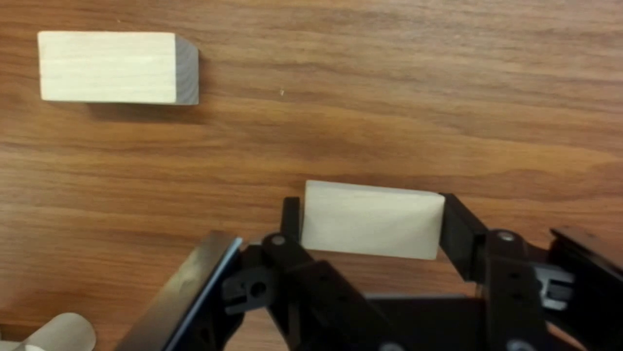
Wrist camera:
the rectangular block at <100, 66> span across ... 29mm
